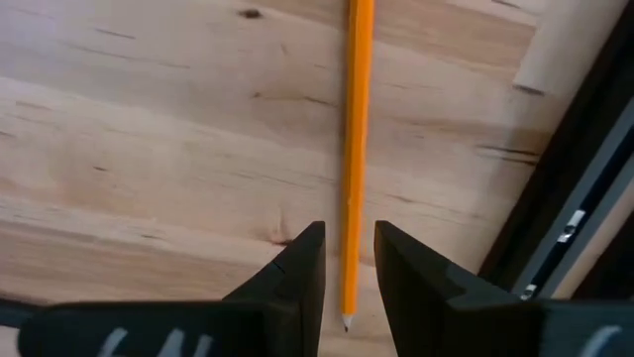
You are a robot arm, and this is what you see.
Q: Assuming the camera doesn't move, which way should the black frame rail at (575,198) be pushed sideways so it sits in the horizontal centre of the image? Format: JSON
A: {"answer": "left"}
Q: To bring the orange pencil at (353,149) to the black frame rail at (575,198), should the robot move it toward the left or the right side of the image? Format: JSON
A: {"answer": "right"}
